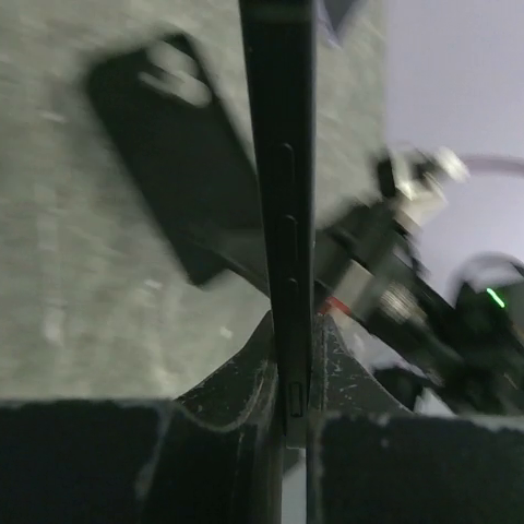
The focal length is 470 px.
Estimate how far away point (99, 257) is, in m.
0.34
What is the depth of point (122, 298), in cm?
35.9
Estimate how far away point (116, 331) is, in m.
0.35
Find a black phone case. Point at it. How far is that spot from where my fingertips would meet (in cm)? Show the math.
Where the fingertips would meet: pixel (304, 320), depth ≈ 14.9 cm
Black phone case: pixel (176, 139), depth ≈ 29.2 cm
Forward = object depth - fingertip depth = 29.2 - 14.9 = 14.3 cm
Right of the fingertips ≈ -8.6 cm
Down from the fingertips ≈ -9.6 cm
Total distance = sqrt(forward^2 + right^2 + down^2) = sqrt(14.3^2 + (-8.6)^2 + (-9.6)^2) = 19.3 cm
